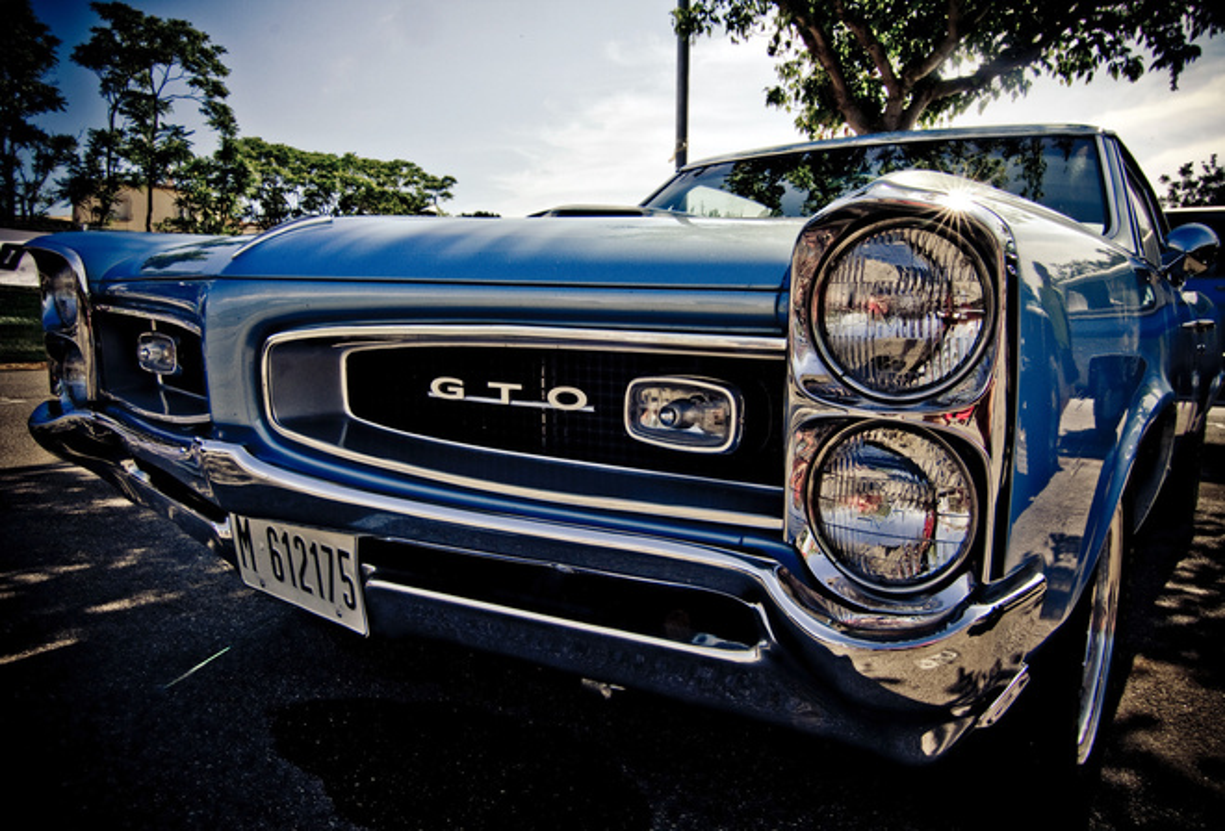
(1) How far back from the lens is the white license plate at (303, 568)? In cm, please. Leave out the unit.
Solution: 128.3
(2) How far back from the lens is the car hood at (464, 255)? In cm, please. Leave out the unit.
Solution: 124.1
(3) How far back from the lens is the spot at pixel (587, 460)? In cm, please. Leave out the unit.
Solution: 121.6
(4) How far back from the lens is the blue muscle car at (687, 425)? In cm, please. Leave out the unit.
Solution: 113.6
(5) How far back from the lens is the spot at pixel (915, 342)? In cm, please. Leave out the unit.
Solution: 90.9
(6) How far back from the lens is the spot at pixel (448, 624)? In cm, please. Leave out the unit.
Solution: 118.6
